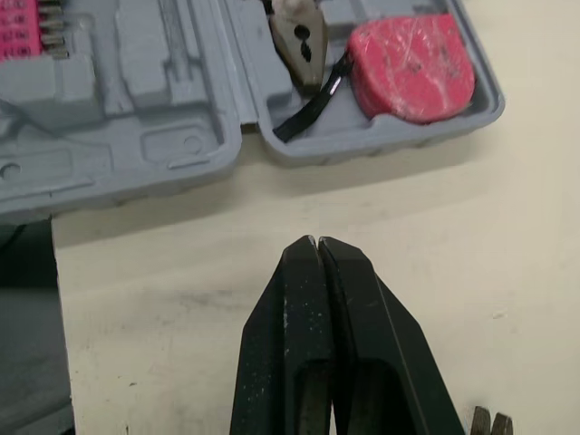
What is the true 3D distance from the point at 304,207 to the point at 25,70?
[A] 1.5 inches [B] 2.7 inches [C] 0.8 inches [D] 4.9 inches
D
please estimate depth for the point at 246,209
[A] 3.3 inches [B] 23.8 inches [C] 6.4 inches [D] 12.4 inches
C
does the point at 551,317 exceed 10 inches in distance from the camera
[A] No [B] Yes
A
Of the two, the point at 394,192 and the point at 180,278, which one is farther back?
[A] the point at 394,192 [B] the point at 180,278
A
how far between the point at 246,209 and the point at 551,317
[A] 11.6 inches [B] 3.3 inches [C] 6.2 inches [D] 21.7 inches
C
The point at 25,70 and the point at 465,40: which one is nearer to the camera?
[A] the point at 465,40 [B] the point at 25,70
B
